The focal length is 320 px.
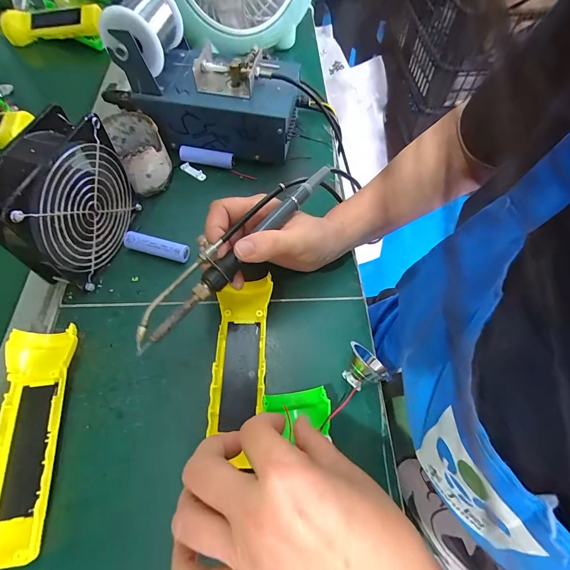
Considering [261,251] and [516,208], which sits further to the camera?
[261,251]

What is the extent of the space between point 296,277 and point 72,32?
0.56 meters

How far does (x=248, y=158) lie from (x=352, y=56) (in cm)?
147.1

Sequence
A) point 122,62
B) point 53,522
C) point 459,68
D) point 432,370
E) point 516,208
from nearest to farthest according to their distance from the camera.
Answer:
1. point 516,208
2. point 432,370
3. point 53,522
4. point 122,62
5. point 459,68

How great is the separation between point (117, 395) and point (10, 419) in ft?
0.25

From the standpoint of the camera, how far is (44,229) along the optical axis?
24.8 centimetres

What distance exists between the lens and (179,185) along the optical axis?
39.1 centimetres

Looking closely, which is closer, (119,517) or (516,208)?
(516,208)

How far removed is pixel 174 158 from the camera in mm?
424

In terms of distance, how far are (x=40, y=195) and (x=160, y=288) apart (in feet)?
0.41

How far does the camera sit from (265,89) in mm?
374

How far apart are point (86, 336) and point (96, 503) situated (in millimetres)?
135

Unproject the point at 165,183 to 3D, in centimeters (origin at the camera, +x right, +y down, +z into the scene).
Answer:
(-14.0, -11.9, 37.8)

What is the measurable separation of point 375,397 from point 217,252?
18.1 cm

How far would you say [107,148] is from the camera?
0.944 ft

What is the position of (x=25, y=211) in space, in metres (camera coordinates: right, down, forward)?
(-0.183, -0.052, 0.228)

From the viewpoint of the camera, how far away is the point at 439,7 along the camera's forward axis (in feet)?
3.05

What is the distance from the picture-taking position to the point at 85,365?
28.5 cm

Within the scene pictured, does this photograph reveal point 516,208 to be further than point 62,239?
No

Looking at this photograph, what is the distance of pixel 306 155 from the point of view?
42.4cm

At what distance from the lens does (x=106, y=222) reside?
0.31 metres

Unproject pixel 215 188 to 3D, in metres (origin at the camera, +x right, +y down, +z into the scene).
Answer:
(-0.087, -0.121, 0.407)

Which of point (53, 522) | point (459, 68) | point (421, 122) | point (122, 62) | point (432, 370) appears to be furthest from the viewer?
point (421, 122)
